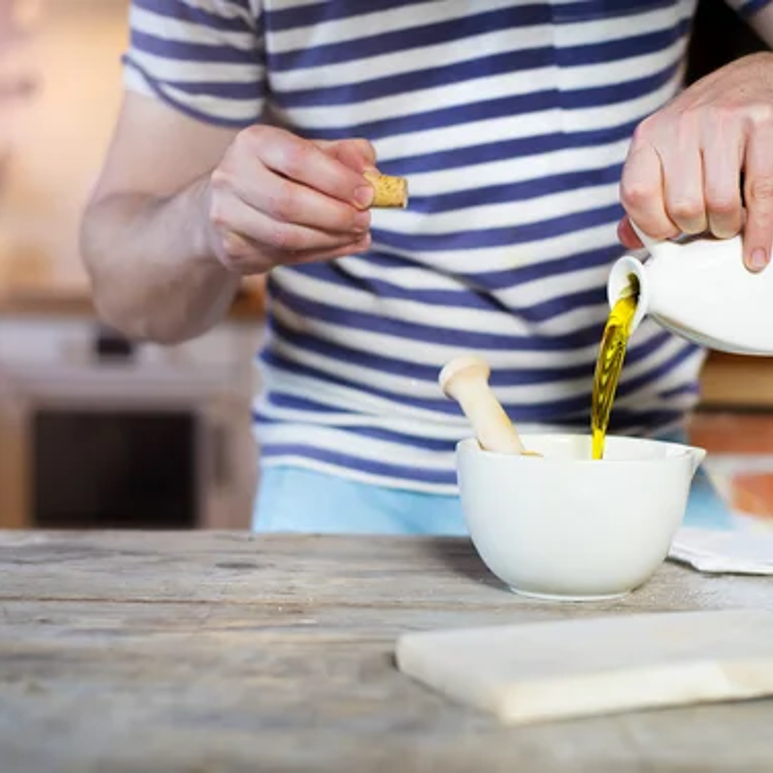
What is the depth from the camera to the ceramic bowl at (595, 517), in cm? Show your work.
Opposite edges: (455, 453), (704, 453)
Actual size across the line of sight: about 14.7 cm
Apparent size = 704 - 455 = 249 px
Focal length: about 1340 px
Distance from the camera = focal length * actual size / apparent size = 1340 * 14.7 / 249 = 79.1 cm
